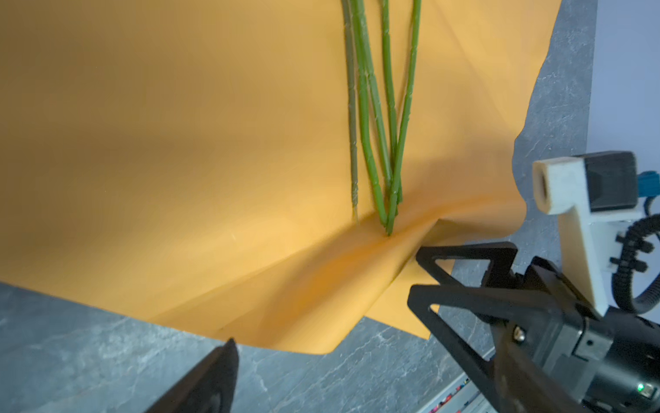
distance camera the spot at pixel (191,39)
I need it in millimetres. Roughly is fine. About 149 mm.
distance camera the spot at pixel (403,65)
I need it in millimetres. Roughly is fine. About 227 mm.
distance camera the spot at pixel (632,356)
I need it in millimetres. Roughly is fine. About 154 mm.
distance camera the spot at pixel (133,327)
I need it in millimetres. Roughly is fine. About 152 mm.
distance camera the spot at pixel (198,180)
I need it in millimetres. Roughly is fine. About 159 mm.
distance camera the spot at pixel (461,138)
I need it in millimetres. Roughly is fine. About 280 mm.
